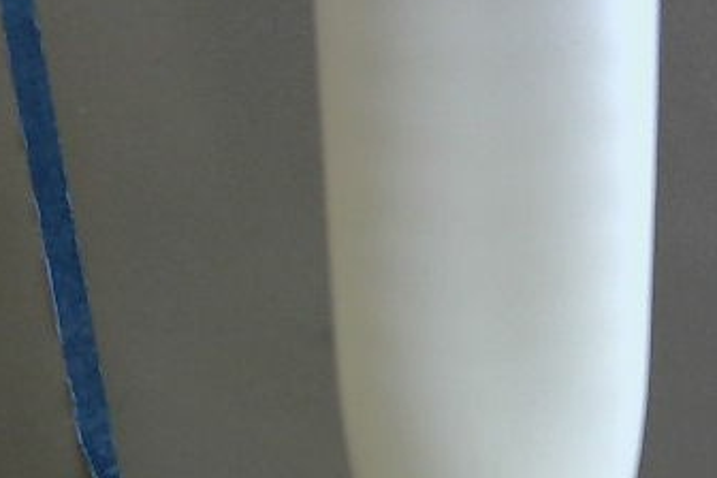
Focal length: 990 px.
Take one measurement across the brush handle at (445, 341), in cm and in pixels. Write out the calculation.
Actual span ≈ 3.7 cm
Edges: (336, 341), (647, 341)
Apparent span = 647 - 336 = 311 px
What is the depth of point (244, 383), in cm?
26.0
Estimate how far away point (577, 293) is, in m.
0.108
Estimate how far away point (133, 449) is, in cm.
26.8
